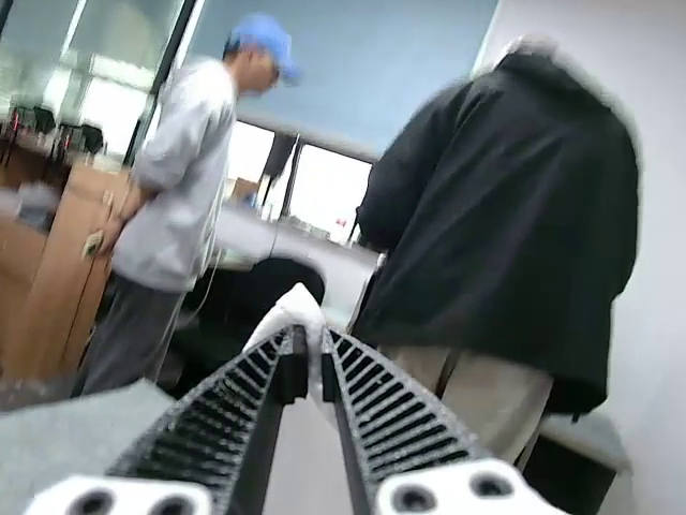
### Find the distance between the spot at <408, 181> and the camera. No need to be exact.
around 3 ft

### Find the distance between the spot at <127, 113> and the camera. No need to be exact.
around 7 ft

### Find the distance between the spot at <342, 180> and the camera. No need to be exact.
around 6 ft

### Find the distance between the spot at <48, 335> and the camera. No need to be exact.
around 6 ft

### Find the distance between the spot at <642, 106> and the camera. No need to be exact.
around 5 ft

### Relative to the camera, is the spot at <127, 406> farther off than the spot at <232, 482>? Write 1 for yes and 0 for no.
1

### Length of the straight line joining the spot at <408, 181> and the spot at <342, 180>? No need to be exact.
around 3 ft

